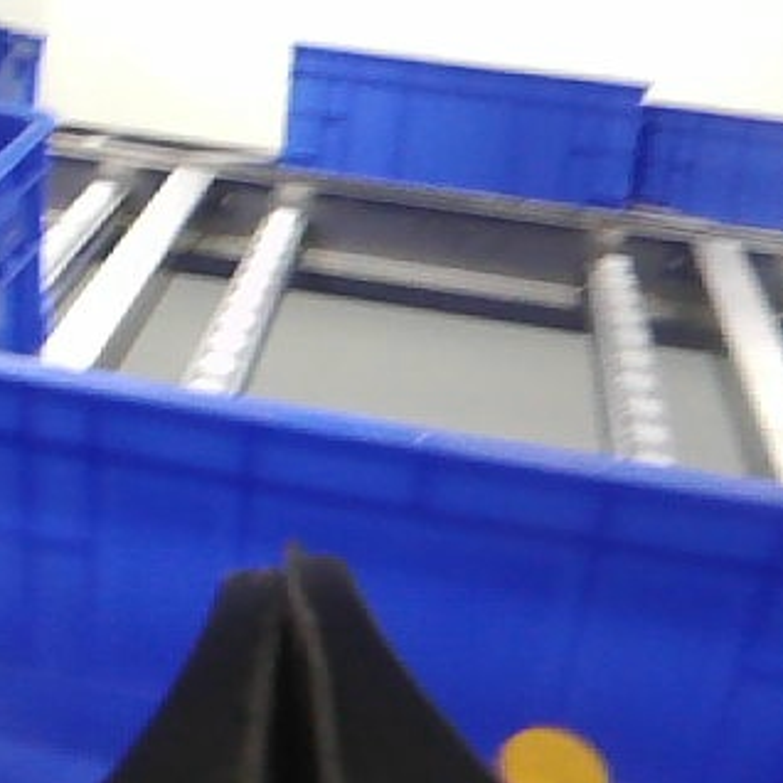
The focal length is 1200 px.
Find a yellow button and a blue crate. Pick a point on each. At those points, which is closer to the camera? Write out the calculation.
Yellow button: at (550, 769), depth ≈ 42.3 cm
Blue crate: at (370, 116), depth ≈ 137.3 cm
Comparison: 42.3 < 137.3
Closer: yellow button
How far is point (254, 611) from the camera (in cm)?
10.1
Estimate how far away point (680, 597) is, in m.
0.461
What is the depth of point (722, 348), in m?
1.024
